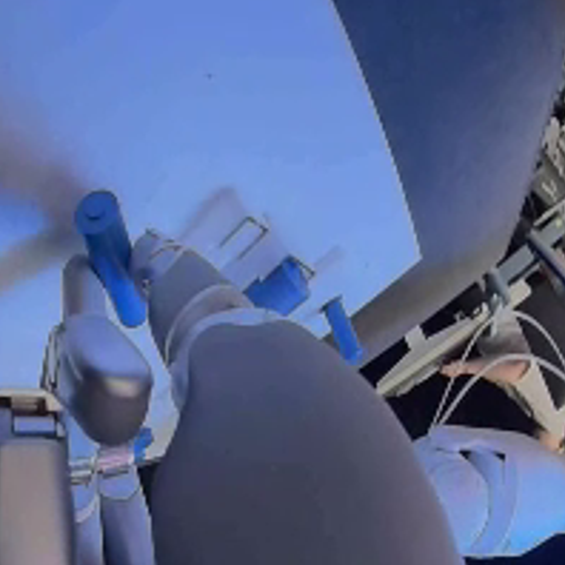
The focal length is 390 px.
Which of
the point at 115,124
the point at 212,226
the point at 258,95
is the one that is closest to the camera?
the point at 115,124

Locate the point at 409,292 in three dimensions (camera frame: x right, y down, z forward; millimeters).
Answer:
(155, 6, 471)

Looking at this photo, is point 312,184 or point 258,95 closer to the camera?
point 258,95

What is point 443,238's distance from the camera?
1.252 ft

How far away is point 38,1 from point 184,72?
0.044 metres

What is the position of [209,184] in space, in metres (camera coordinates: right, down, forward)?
(-0.026, -0.030, 0.144)

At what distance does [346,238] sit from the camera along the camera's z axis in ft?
0.804

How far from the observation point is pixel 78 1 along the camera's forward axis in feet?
0.240

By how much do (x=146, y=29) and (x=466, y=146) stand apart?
231 millimetres

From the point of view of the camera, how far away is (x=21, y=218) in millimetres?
102

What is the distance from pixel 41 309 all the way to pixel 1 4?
105mm

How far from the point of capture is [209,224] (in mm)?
158

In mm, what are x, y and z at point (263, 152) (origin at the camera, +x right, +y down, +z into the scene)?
(-6, -40, 149)

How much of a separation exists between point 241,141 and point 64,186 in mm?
63

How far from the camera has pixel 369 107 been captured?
0.165 meters

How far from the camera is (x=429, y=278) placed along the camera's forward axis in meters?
0.469

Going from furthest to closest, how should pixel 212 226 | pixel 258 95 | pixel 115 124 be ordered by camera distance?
pixel 212 226 → pixel 258 95 → pixel 115 124

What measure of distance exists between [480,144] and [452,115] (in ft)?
0.220

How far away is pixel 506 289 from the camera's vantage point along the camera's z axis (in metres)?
1.280

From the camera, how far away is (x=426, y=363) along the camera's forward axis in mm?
1731

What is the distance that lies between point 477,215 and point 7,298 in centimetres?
41.6

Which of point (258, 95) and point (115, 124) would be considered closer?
point (115, 124)
